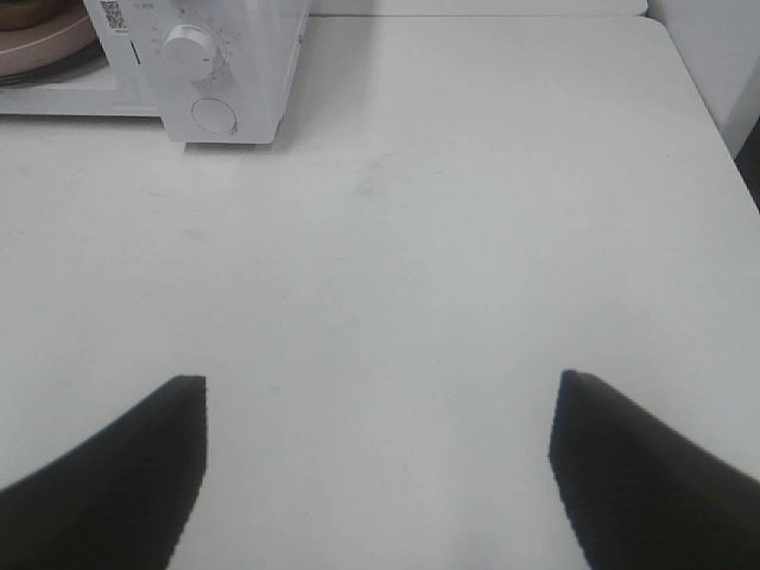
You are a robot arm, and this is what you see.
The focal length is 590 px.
Measured against the claw, the round button at x=211, y=113 lies left.
Measured from the fingertips, the microwave at x=207, y=65 is 395 millimetres away.
Measured from the camera, the round button at x=211, y=113 is 499 millimetres away.
